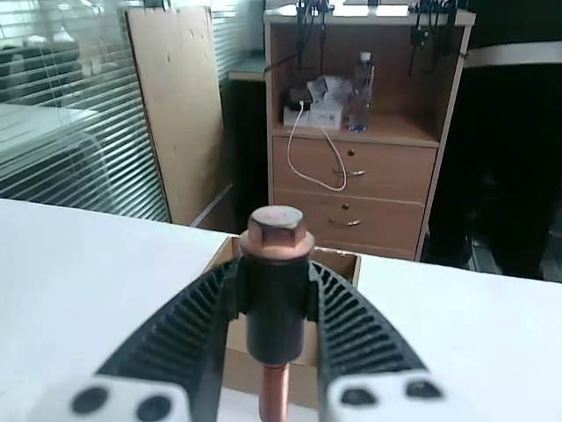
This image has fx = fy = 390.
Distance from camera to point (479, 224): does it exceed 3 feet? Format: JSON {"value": true}
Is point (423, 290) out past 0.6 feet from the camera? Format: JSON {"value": true}
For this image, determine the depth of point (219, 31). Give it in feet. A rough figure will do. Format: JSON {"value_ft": 5}
